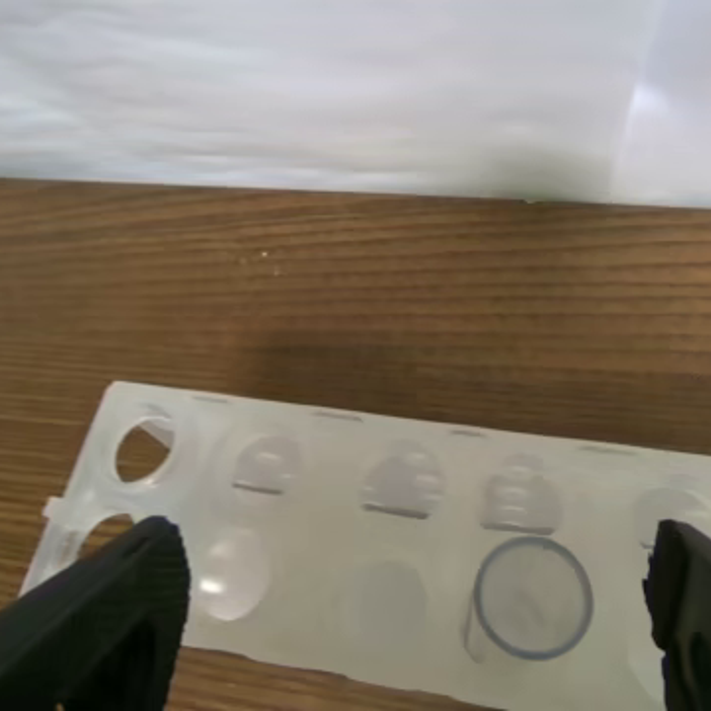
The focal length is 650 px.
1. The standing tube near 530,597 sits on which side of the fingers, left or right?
right
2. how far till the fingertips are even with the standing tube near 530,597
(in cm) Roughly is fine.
2
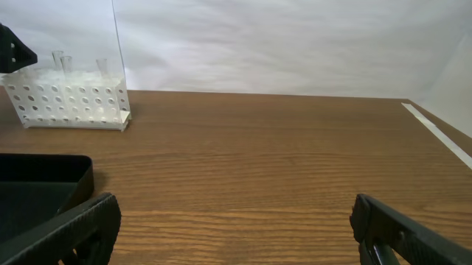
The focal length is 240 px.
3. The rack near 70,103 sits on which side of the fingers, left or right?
left
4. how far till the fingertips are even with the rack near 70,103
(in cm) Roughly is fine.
32
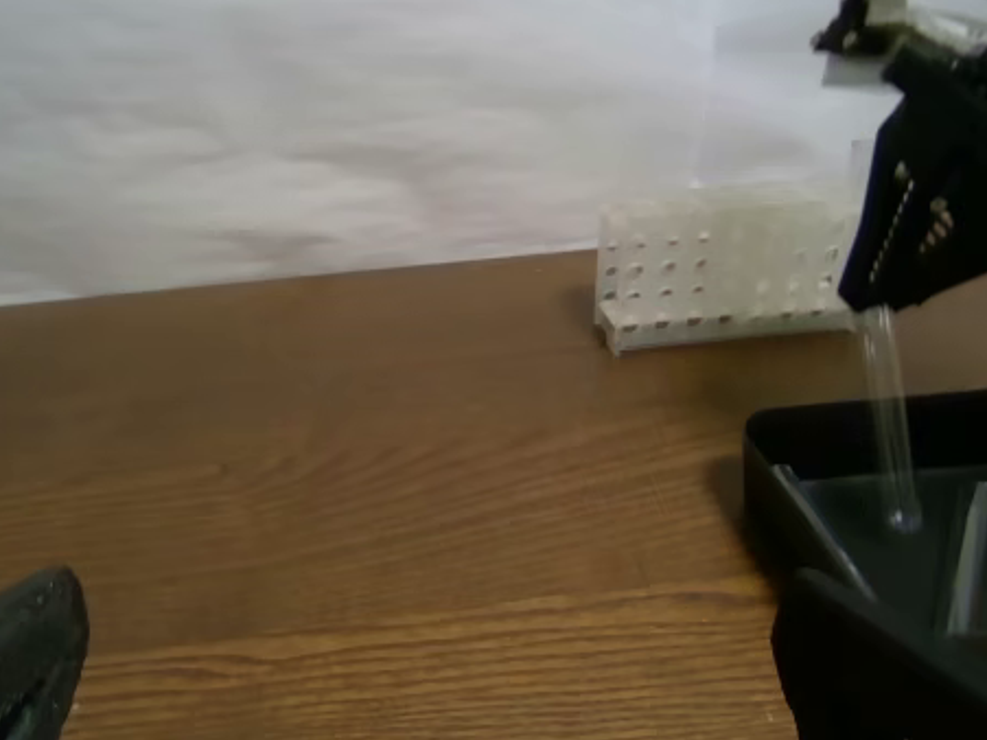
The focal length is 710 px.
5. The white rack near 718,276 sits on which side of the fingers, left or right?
right
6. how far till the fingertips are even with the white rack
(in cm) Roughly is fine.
38
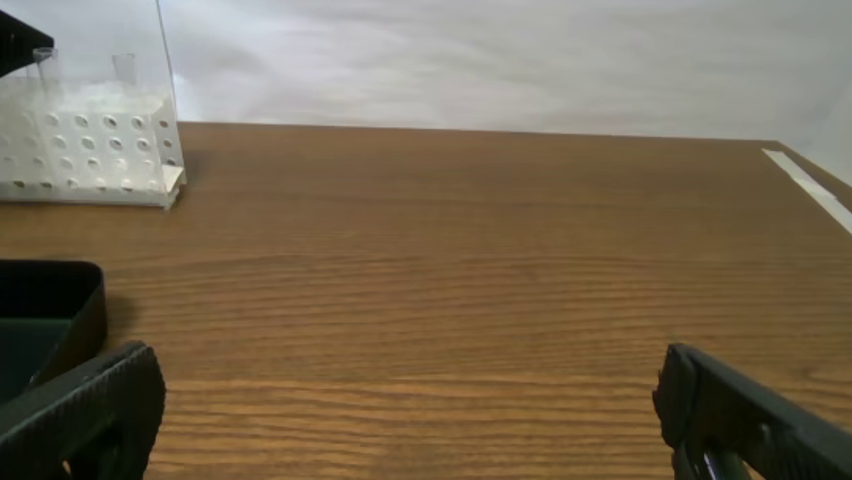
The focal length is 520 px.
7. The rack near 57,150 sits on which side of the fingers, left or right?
left
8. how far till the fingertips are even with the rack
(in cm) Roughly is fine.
32
